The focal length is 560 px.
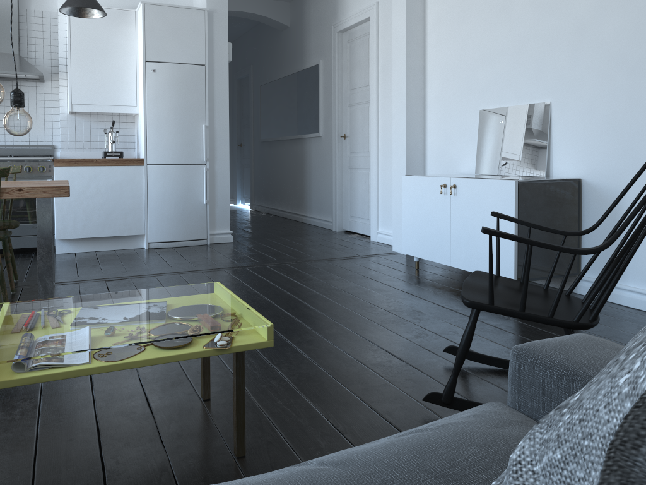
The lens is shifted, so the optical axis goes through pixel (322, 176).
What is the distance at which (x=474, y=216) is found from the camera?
360 centimetres

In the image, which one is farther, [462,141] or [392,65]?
[392,65]

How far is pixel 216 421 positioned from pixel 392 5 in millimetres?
4534

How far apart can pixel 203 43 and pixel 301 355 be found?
3917 mm

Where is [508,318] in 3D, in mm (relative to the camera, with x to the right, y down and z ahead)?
(996, 765, 2989)

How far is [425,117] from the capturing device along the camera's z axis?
5005 millimetres

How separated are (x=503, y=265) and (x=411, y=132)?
1873mm

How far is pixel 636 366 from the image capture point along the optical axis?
1.32ft

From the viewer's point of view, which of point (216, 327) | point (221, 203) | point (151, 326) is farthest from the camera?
point (216, 327)

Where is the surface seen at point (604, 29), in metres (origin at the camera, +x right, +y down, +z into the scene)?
(1.69, -0.88, 3.34)

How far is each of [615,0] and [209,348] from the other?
3089mm

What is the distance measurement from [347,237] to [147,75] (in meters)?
2.68

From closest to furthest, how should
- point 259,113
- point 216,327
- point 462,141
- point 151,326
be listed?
1. point 462,141
2. point 151,326
3. point 216,327
4. point 259,113

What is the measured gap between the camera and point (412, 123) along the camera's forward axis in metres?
4.96

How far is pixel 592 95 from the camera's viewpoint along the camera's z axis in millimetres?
3429

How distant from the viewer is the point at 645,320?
2.94 m

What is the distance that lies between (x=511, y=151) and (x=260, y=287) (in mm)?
2021

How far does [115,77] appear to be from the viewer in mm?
5517

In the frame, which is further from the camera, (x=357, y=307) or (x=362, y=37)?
(x=362, y=37)

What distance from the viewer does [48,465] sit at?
5.15 feet

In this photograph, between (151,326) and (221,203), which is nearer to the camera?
(221,203)

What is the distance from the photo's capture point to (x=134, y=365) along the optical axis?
4.60 ft

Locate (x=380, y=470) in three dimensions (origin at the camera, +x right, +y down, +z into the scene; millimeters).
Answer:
(89, 457, 864)
